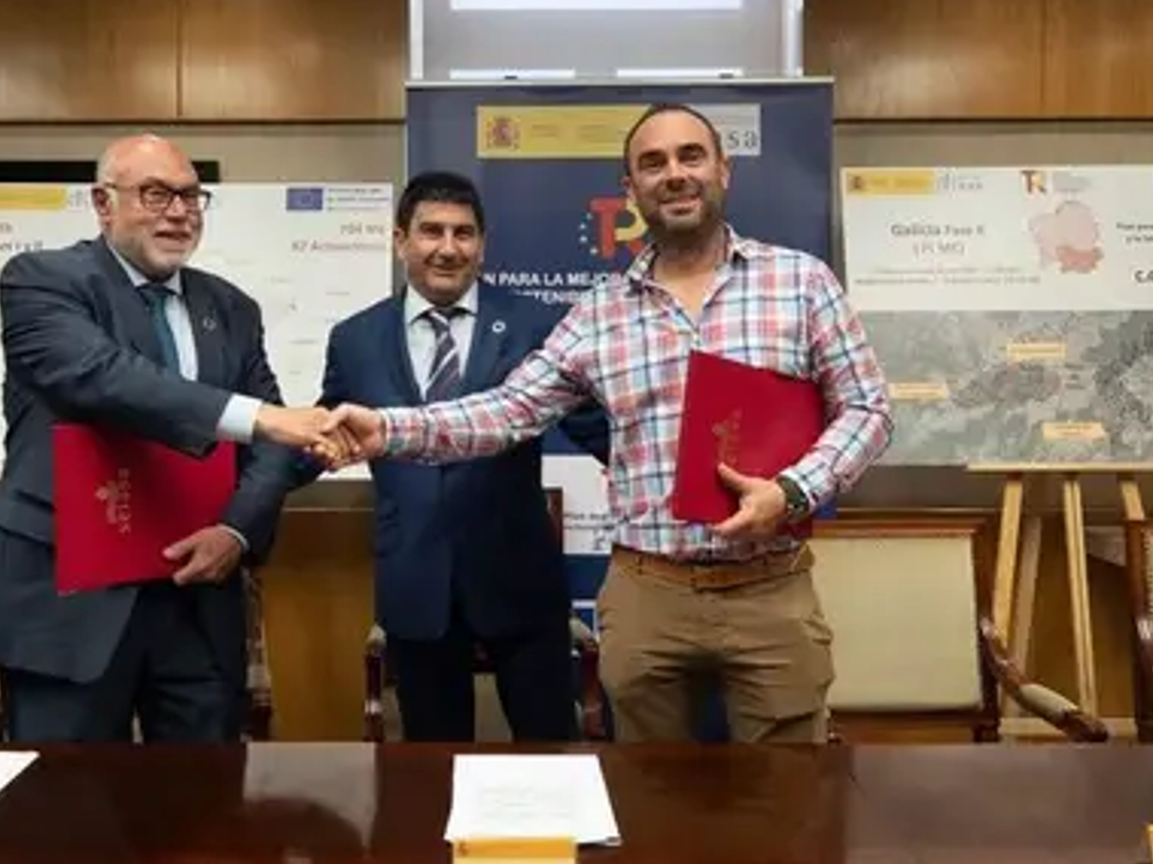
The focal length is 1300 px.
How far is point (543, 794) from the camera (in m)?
1.412
